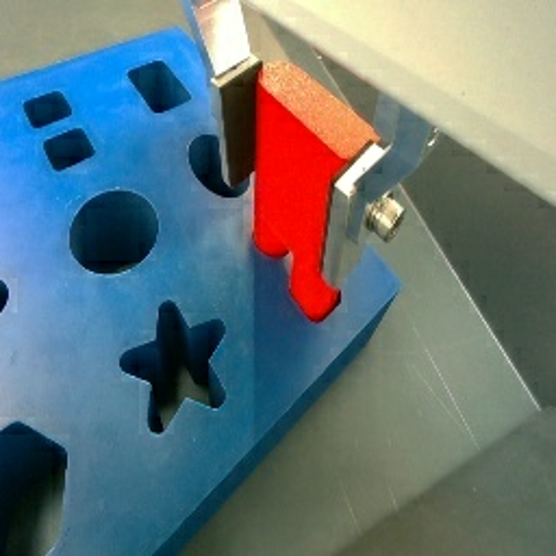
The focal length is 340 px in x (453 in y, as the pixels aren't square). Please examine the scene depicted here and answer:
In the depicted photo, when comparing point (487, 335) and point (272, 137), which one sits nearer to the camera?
point (272, 137)

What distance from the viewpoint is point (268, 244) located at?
172 millimetres

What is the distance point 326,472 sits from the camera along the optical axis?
0.181 m

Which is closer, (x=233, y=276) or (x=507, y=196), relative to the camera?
(x=233, y=276)

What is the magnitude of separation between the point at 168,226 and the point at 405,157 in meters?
0.124

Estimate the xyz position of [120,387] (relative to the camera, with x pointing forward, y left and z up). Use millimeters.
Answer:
(137, 61, -33)

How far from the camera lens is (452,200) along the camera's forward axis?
10.12 inches

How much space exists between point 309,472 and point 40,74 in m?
0.243

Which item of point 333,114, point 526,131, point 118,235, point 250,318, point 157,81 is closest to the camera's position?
point 526,131

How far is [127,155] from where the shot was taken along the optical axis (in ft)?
0.646

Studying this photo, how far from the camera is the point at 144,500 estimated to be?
0.121m

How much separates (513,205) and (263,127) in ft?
0.609

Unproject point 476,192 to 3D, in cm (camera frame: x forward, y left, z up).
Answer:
(24.2, -14.8, 4.6)

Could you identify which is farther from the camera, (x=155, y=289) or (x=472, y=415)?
(x=472, y=415)

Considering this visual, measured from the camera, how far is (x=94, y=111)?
0.208 m

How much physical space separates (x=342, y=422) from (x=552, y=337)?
0.458 ft

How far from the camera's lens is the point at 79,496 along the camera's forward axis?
0.119m

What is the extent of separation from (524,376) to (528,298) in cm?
3.9

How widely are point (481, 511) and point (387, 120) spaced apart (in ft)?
0.495

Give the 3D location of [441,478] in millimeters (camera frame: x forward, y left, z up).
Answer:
(186, -94, -83)

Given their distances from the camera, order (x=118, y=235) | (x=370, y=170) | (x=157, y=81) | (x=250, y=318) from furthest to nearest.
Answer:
(x=157, y=81) → (x=118, y=235) → (x=250, y=318) → (x=370, y=170)

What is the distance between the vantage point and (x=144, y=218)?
19.3cm

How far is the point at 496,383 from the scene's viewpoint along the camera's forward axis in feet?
0.720
